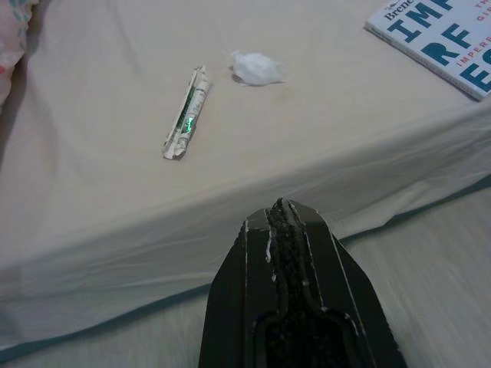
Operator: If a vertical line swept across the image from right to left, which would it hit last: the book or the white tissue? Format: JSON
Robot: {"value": "the white tissue"}
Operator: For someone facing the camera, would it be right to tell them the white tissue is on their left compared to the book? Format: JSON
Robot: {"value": "no"}
